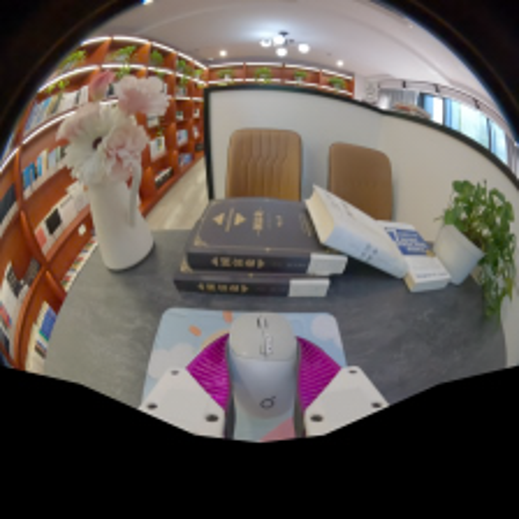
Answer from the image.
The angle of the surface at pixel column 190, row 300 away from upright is 90 degrees.
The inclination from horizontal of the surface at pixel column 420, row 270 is 2 degrees.
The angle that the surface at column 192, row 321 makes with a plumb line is 90 degrees.
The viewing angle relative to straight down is 47 degrees.
